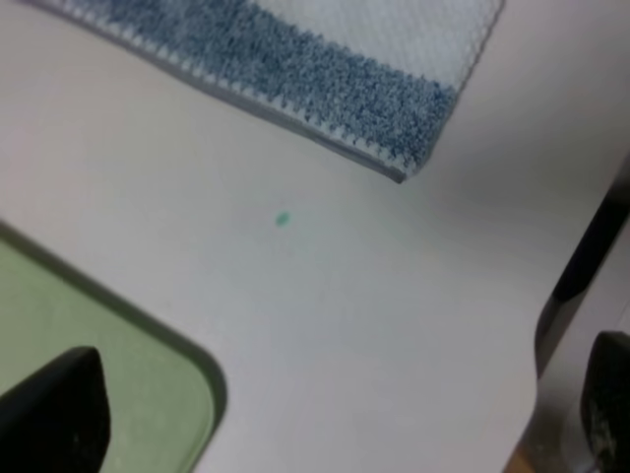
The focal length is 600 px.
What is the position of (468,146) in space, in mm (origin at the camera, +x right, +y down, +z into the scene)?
(92, -52, 358)

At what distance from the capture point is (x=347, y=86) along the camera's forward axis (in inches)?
13.99

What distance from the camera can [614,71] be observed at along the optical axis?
14.01 inches

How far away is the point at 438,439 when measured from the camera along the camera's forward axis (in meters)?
0.354

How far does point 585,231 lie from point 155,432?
28.0 centimetres

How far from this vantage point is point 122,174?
36.4 cm

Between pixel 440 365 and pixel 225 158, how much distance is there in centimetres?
17.8

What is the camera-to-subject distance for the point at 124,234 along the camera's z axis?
363 millimetres

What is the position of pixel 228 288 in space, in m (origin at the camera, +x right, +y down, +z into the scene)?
(-0.052, 0.033, 0.360)

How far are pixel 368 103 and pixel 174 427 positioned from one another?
22.3 centimetres

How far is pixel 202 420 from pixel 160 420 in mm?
25

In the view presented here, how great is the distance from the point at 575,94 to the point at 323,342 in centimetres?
20.9

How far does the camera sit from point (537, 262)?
355 mm

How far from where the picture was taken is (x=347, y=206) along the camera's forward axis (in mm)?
359

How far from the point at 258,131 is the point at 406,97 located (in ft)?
0.296

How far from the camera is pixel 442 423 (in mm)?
355

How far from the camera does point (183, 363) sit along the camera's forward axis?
1.177 ft

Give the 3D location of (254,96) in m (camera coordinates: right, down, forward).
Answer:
(-0.036, -0.081, 0.355)
